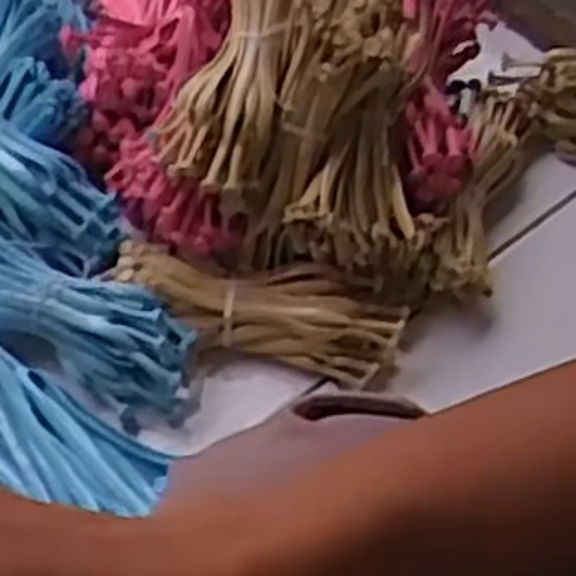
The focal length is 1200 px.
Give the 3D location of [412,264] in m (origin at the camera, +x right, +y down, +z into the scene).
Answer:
(0.091, -0.017, 0.871)

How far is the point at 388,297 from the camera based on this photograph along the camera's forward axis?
0.876m

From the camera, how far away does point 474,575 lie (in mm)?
359

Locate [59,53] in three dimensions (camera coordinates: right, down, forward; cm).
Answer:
(-17.5, -17.9, 94.2)

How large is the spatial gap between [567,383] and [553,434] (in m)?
0.028

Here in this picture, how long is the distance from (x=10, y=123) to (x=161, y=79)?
11.5 cm

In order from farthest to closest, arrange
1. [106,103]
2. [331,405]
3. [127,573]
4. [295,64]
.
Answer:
[106,103] > [295,64] > [331,405] > [127,573]

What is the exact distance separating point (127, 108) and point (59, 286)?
166 mm

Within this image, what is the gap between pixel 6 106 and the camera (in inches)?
35.57

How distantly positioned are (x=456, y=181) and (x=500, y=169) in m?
0.074

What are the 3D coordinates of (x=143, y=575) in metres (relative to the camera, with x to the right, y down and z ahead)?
(-0.035, 0.069, 0.285)

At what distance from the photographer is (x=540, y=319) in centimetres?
91.2

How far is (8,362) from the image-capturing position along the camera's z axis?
836 mm

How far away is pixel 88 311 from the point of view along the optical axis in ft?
2.707

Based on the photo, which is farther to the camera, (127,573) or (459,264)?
(459,264)

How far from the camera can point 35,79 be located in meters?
0.908

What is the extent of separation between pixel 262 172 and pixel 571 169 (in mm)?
273

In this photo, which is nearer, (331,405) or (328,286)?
(331,405)

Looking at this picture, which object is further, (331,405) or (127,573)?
(331,405)

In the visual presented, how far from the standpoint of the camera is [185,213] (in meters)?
0.845

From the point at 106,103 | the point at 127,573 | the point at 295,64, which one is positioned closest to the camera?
the point at 127,573

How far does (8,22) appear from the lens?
94.3cm

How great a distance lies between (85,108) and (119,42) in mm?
59
